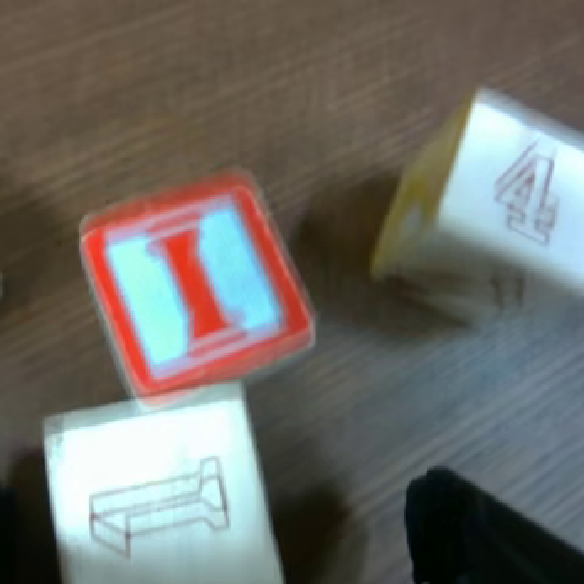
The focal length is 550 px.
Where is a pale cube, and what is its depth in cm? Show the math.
Location: (167, 544)
Opposite edges: (55, 529), (262, 492)
Span in the image = sqrt((262 - 55)^2 + (529 - 492)^2) = 210 px
Actual span ≈ 3.0 cm
Depth = focal length * actual span / span in the image = 550 * 3.0 / 210 = 7.9 cm
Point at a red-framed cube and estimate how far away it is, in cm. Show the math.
Location: (201, 297)
Opposite edges: (164, 192), (229, 380)
Span in the image = sqrt((229 - 164)^2 + (380 - 192)^2) = 199 px
Actual span ≈ 3.4 cm
Depth = focal length * actual span / span in the image = 550 * 3.4 / 199 = 9.4 cm
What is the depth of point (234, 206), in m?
0.095
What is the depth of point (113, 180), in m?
0.126
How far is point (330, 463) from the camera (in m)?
0.115
